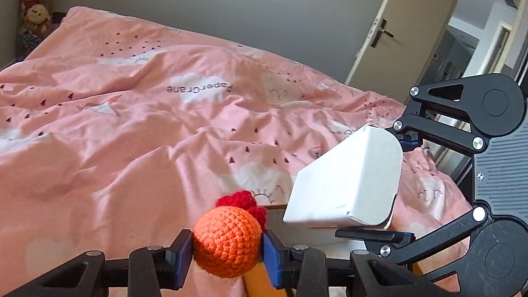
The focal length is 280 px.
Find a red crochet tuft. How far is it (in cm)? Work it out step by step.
Position in the image: (242, 199)
Edge pixels: (226, 196), (266, 215)
Size in the image = sqrt((266 - 226)**2 + (215 - 196)**2) = 44 px
Actual size ~ 2.8 cm
Distance = focal length * actual size / size in the image = 280 * 2.8 / 44 = 17.8 cm
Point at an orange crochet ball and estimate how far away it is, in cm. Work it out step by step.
Position in the image: (227, 234)
Edge pixels: (227, 206), (227, 277)
Size in the image = 277 - 206 = 71 px
Actual size ~ 4.0 cm
Distance = focal length * actual size / size in the image = 280 * 4.0 / 71 = 15.8 cm
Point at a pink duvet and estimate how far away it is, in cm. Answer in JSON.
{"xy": [105, 141], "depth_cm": 41.4}
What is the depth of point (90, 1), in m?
1.576
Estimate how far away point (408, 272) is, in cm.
7.5
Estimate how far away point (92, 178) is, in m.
0.355
